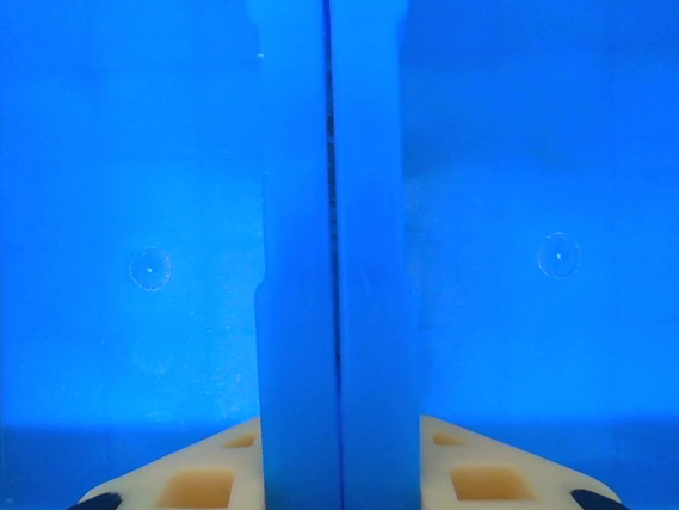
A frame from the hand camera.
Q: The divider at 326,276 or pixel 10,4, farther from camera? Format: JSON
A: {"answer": "pixel 10,4"}
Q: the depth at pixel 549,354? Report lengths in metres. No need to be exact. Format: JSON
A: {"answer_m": 0.17}
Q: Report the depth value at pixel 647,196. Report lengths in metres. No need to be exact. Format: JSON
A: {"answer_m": 0.16}
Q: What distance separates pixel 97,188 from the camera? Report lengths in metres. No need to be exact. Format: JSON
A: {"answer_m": 0.18}
